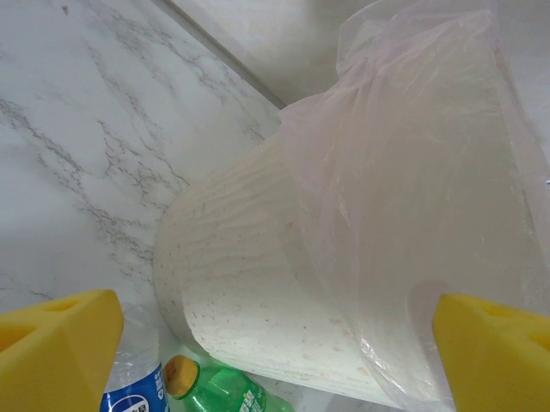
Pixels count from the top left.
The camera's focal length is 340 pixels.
From the gripper's fingertips, is the green label seen at (254, 399) at most 20 cm away in a straight line? Answer yes or no.
Answer: No.
Approaching the green bottle seen at (216, 388): gripper up or down in frame?
Answer: down
To come in line with the gripper, should the green bottle seen at (216, 388) be moved right or left in this photo?
Answer: right
Moving the gripper 20 cm ahead, are its fingertips left short of the green bottle seen at (216, 388)? Answer yes or no.
Answer: No.
